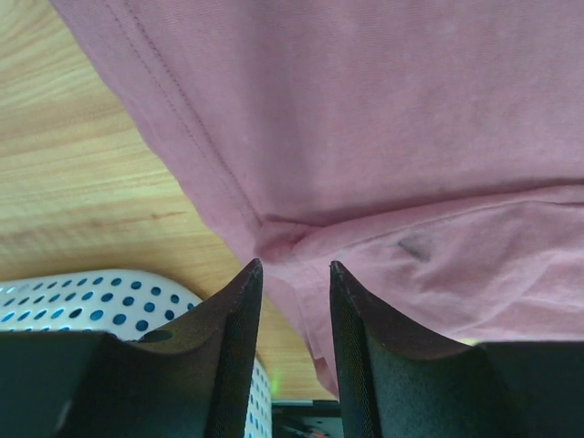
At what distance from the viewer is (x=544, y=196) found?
147mm

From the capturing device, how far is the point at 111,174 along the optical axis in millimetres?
169

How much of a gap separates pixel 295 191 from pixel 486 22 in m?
0.094

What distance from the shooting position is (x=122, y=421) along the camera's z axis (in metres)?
0.038

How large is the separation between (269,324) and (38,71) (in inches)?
7.54

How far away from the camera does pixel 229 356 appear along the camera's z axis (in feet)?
0.252

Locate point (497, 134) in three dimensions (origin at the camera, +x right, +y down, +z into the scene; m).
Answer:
(0.076, -0.033, 0.134)

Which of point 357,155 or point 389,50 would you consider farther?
point 357,155

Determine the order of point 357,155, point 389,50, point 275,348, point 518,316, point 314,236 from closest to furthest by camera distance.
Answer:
1. point 389,50
2. point 357,155
3. point 314,236
4. point 518,316
5. point 275,348

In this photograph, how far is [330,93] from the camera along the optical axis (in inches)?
5.12

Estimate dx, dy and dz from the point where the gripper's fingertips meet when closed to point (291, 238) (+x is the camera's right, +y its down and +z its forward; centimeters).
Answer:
(-0.2, -1.2, 2.4)

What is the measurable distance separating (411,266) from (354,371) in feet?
0.314

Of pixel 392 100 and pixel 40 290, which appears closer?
pixel 392 100

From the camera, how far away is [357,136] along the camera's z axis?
0.463ft

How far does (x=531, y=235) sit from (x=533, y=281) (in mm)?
23

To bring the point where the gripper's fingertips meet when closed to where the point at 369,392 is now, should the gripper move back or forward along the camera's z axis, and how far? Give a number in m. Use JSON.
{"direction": "back", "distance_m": 0.081}

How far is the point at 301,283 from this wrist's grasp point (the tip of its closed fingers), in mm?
52

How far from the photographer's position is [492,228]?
6.06 inches

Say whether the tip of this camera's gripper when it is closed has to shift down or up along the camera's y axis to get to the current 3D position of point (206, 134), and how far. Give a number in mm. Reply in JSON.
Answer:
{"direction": "up", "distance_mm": 57}

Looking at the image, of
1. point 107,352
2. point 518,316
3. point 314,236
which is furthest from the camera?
point 518,316

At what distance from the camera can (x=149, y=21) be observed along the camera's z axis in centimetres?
11.9

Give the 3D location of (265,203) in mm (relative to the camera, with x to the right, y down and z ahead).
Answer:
(-16, -8, 172)

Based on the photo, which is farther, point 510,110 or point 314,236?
point 314,236

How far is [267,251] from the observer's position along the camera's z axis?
0.173 m

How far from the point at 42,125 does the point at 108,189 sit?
38 millimetres

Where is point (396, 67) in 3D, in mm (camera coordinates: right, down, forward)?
(34, -53, 121)

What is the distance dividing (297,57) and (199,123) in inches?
1.92
